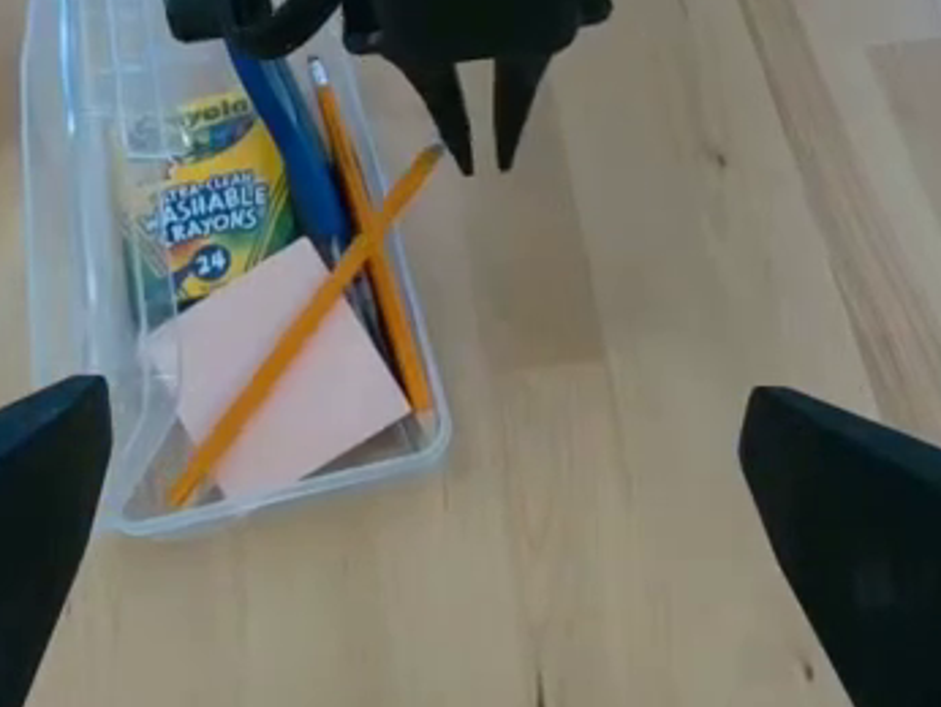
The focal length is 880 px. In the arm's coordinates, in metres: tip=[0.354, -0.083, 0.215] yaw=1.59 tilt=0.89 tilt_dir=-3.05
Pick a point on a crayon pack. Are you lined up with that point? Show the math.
Crayon pack: pixel (210, 186)
Spot straight below the gripper: (440, 664)
Error right in the picture ≈ -0.086 m
Error up in the picture ≈ 0.180 m
Picture right, in the arm's axes = (cos(yaw), sin(yaw)) = (cos(1.59), sin(1.59)) = (-0.019, 1.000)
Picture up, in the arm's axes = (-sin(yaw), cos(yaw)) = (-1.000, -0.019)
Move = error right · picture right + error up · picture up = -0.086 · (-0.019, 1.000) + 0.180 · (-1.000, -0.019) = (-0.178, -0.089) m
Target = tip + move = (0.354, -0.083) + (-0.178, -0.089) = (0.176, -0.172) m
Distance to move = √((-0.178)² + (-0.089)²) = 0.199 m
Lined up (within 0.02 m)? 0.199 ≥ 0.02, so no
